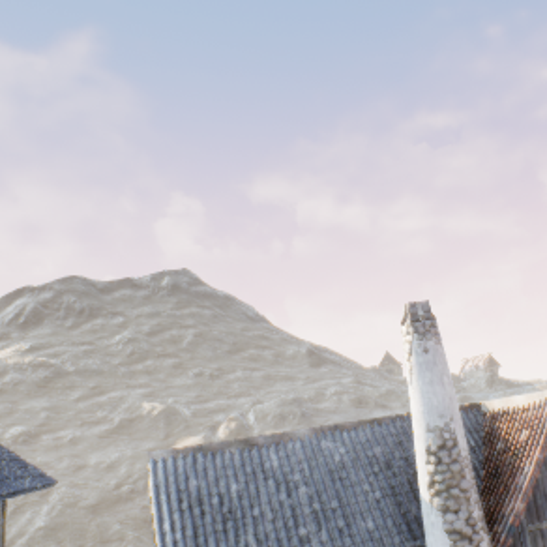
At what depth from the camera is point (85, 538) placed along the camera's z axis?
4381 centimetres

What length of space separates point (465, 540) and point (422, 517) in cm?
177

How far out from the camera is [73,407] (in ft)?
243

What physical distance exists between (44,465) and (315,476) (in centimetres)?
5049

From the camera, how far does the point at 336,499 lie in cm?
1206

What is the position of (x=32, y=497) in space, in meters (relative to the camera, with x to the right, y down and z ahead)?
(-17.36, 16.63, 49.37)

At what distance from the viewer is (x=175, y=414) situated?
69.9m

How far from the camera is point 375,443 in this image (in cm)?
1324

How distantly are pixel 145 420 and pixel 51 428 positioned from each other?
9072mm

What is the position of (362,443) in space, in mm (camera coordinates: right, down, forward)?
(2067, 3730, 13285)

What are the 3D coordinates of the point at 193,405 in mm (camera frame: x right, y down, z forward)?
(-8512, 15258, 73232)

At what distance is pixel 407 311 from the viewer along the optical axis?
38.2 feet

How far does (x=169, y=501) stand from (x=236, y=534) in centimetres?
146

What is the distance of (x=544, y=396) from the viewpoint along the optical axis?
38.9ft

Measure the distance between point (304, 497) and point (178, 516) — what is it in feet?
7.75

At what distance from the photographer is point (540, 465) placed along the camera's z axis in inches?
429

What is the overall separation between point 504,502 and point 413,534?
187 cm

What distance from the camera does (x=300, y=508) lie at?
1188 centimetres
